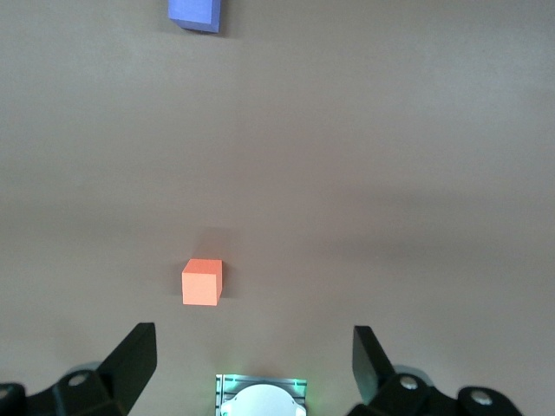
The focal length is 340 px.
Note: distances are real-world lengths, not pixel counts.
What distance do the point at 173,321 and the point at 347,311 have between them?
35.1cm

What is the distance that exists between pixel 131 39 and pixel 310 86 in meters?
0.292

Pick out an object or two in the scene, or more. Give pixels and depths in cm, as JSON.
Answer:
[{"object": "purple block", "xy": [194, 13], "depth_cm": 46.0}, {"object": "orange block", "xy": [200, 282], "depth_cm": 58.7}]

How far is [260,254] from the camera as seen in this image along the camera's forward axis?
63.3 centimetres

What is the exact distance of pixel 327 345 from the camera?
0.695 metres

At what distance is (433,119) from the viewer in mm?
560

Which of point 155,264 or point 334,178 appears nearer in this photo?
point 334,178

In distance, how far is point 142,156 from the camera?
22.76 inches

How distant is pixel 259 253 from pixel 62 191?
37.1 centimetres

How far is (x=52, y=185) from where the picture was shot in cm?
59.2

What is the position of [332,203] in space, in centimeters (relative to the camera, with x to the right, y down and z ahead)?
(9.5, -1.1, 60.3)

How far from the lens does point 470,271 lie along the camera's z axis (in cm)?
64.4

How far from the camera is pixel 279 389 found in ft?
2.330

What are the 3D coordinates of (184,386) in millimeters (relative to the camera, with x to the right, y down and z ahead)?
(-208, 386, 727)

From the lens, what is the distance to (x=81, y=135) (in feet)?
1.861

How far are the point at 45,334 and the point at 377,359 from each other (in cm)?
79.5

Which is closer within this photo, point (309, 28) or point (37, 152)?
point (309, 28)

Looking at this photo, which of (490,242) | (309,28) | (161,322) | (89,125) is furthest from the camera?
(161,322)
